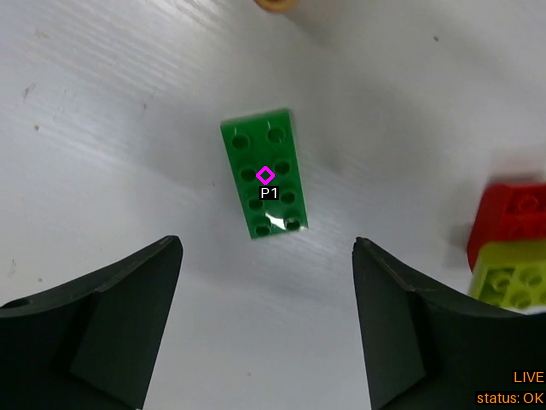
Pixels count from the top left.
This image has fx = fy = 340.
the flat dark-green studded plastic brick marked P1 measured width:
3 cm
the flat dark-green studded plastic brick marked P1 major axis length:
6 cm
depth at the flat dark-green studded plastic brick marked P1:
16 cm
